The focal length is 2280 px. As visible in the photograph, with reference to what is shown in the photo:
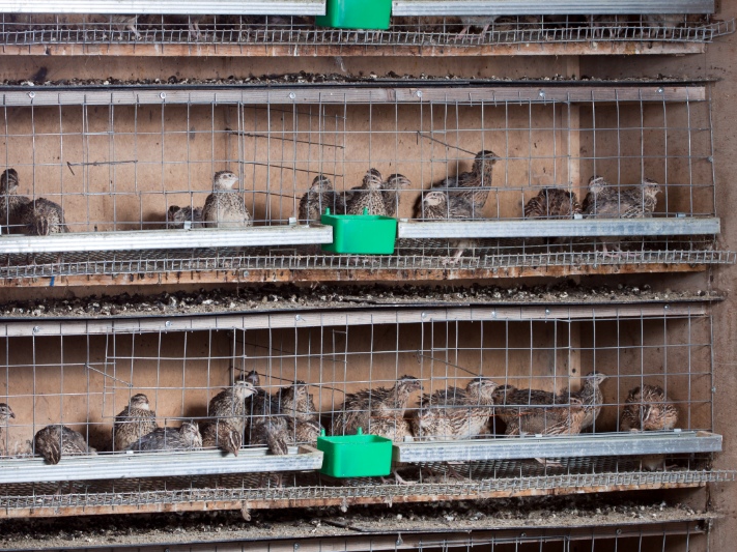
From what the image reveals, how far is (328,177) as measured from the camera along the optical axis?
11.4 meters

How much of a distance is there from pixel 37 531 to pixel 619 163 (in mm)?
3609

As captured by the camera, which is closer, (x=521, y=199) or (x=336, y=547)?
(x=336, y=547)

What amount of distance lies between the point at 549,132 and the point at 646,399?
1.84 m

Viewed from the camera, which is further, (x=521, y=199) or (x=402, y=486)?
(x=521, y=199)

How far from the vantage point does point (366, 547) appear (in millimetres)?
9820

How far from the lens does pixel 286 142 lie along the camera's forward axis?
11.3 metres

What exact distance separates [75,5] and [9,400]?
245 cm

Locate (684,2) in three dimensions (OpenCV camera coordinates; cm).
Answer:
(141, -122, 1016)

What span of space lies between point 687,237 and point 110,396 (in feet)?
9.35

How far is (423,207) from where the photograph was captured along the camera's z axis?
34.5ft

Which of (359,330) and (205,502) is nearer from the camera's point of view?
(205,502)

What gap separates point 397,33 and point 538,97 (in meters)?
0.70

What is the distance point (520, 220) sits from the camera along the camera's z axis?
410 inches

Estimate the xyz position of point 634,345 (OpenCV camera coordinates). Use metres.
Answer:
(1.33, 0.35, 11.40)

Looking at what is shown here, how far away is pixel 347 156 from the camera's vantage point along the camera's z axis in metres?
11.4

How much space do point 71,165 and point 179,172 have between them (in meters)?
0.61

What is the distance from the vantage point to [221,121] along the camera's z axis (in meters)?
11.0

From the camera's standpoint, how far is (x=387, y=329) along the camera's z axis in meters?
11.5

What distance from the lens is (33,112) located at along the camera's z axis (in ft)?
35.2

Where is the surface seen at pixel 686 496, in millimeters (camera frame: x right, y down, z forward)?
(1490, 1034, 10683)
